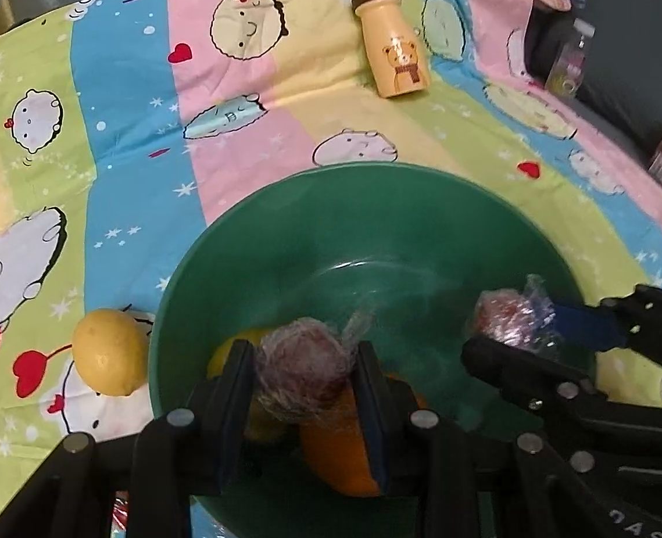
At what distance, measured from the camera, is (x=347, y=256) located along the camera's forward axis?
0.240 m

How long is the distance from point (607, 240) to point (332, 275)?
0.910 ft

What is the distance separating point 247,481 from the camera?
5.35 inches

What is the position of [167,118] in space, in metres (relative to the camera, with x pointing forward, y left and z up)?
(0.362, 0.192, 0.179)

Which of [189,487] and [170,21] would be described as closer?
[189,487]

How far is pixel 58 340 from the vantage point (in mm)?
216

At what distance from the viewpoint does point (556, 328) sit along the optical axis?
12.6cm

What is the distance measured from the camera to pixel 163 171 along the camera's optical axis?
1.083 ft

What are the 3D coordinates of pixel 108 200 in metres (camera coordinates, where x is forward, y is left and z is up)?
(0.307, 0.226, 0.069)

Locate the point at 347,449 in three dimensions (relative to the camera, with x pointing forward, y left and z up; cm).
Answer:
(14.1, -0.8, -7.9)

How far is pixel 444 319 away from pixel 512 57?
556mm

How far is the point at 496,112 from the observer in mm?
406

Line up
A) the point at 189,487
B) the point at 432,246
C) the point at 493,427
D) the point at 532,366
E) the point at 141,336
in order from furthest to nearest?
the point at 432,246
the point at 141,336
the point at 493,427
the point at 532,366
the point at 189,487

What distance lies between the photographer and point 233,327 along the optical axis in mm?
199

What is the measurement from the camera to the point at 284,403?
106 mm

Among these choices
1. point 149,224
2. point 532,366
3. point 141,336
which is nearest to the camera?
point 532,366

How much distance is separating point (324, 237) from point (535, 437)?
0.179m

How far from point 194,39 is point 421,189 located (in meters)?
0.313

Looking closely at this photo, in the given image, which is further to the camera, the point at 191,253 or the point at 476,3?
the point at 476,3

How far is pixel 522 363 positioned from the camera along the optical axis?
0.360 feet

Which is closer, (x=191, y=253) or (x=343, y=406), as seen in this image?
(x=343, y=406)

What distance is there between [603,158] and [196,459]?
1.820ft

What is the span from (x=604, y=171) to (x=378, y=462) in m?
0.483
